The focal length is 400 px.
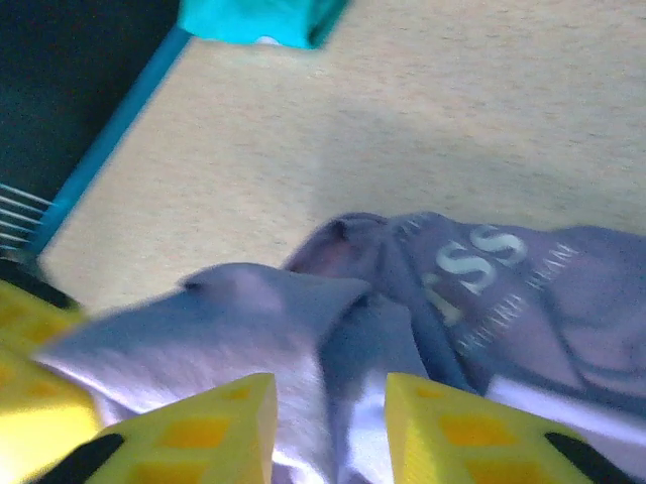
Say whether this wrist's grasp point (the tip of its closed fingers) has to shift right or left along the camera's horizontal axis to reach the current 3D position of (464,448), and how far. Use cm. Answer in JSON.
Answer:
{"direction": "right", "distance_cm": 2.0}

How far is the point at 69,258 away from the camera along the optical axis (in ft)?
1.750

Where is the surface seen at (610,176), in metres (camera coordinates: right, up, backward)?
(0.191, 0.046, -0.262)

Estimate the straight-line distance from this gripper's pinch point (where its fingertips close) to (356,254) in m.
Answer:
0.190

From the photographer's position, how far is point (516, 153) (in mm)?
296

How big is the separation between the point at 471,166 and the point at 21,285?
29.0 centimetres

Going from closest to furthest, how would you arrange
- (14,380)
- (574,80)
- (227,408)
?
(227,408) → (14,380) → (574,80)

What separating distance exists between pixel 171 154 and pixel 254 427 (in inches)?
18.99

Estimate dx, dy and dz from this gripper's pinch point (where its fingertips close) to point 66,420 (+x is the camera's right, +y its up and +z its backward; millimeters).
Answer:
(-70, -12, -10)

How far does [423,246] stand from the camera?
25.8cm

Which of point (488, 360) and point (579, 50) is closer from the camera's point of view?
point (488, 360)

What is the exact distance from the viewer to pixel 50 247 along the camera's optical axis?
56.5cm

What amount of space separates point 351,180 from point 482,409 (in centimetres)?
29.9

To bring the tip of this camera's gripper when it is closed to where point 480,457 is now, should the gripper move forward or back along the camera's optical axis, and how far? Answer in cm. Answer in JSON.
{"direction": "back", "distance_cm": 3.5}

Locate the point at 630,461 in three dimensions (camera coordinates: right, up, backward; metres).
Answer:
(0.143, -0.101, -0.184)

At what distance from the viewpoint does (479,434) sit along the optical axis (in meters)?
0.072

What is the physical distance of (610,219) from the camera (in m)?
0.255

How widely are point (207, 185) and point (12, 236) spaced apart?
1.269ft

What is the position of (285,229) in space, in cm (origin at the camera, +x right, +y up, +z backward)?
(-3.7, 1.6, -37.6)

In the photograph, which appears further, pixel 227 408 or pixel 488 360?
pixel 488 360

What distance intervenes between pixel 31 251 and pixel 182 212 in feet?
1.095

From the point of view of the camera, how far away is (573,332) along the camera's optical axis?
0.216m

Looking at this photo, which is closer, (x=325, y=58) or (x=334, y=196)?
(x=334, y=196)

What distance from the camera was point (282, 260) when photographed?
1.202ft

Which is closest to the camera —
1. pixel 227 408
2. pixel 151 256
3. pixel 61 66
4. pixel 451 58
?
pixel 227 408

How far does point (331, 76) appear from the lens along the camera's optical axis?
40.7cm

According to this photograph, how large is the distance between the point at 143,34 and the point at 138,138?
0.174m
